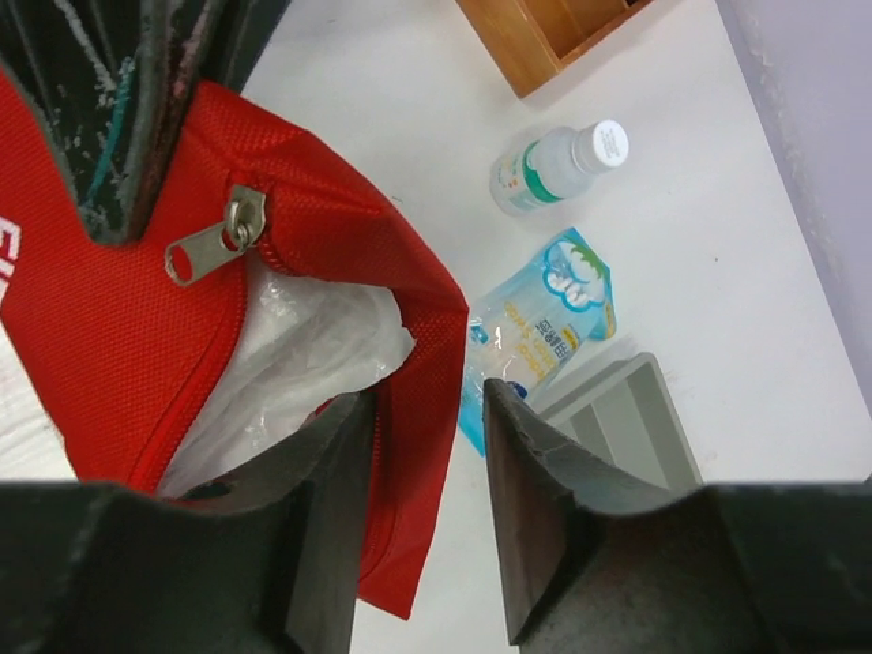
Leaving out the nearer of the red first-aid pouch and the white bottle at (559, 166) to the camera, is the white bottle at (559, 166) the one left? -> Yes
Is `depth(the white bottle at (559, 166)) - depth(the red first-aid pouch)` negative or positive? -> Positive
Moving sideways at a steady speed, the red first-aid pouch would exit the picture quickest by heading which way, right or left? -> Left
Leave the leftmost of the two items and take the other. Which one gets taken, the white bottle at (559, 166) or the red first-aid pouch? -> The white bottle
With pixel rows counted downward from the top edge, which has the larger row number, the red first-aid pouch or the white bottle at (559, 166)? -> The red first-aid pouch
If a horizontal line sweeps up the photo from its bottom edge, which would it touch first, the red first-aid pouch or the white bottle at (559, 166)? -> The red first-aid pouch
